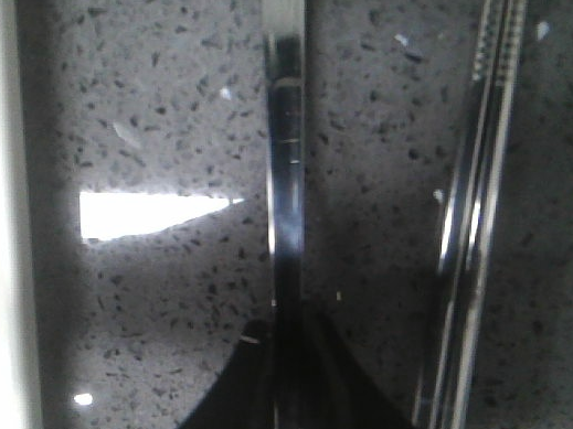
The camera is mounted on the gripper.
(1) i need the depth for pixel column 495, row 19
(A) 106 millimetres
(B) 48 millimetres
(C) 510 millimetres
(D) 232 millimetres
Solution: (A) 106 millimetres
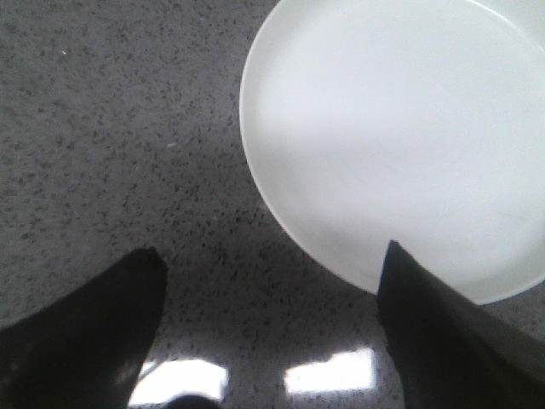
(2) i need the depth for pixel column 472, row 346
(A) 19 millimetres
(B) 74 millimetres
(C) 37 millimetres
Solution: (B) 74 millimetres
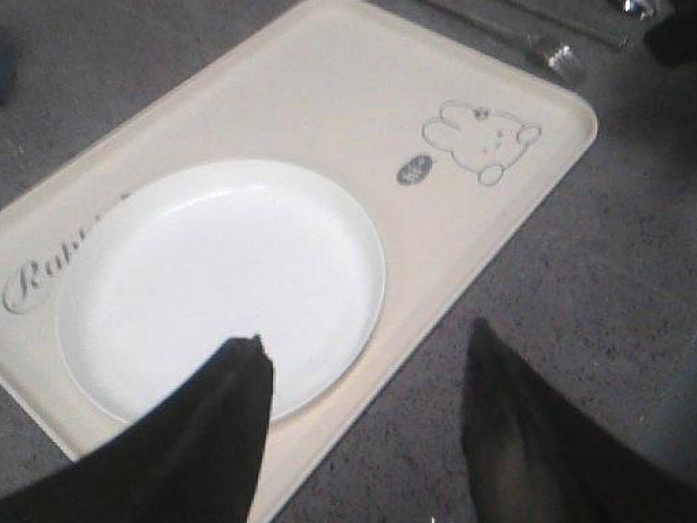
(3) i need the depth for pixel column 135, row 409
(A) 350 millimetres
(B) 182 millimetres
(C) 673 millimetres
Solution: (A) 350 millimetres
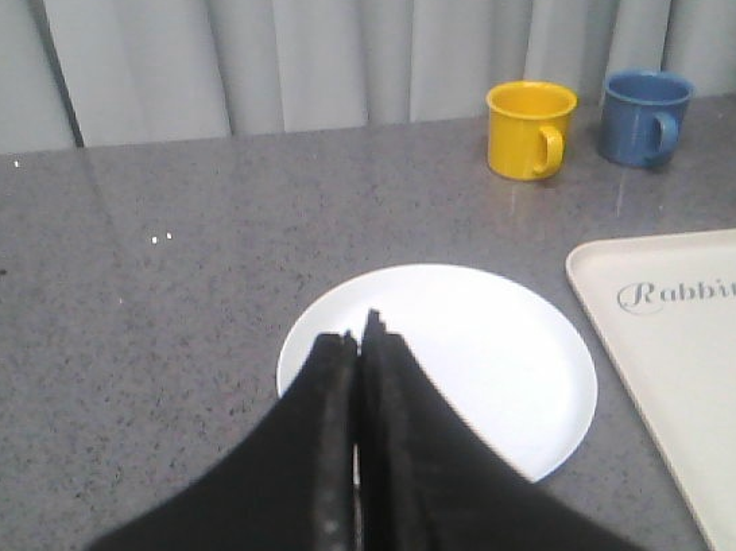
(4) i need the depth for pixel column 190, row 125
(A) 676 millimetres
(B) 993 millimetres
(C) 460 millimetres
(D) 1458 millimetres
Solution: (A) 676 millimetres
